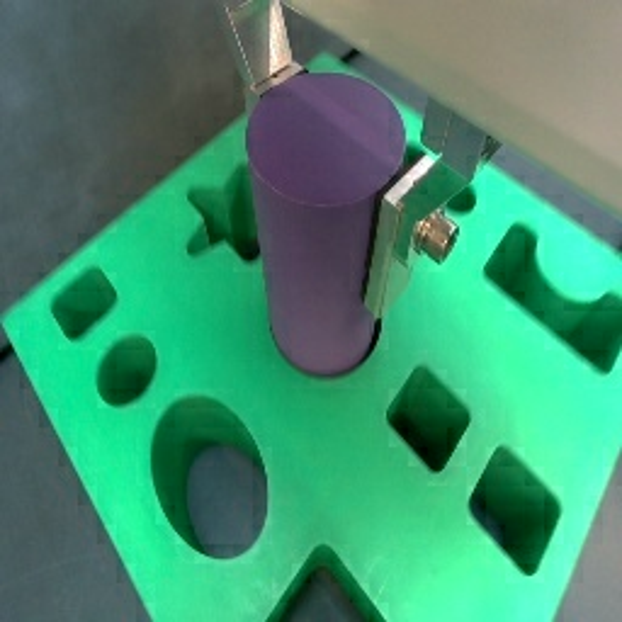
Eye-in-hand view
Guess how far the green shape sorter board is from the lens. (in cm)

14.8 cm

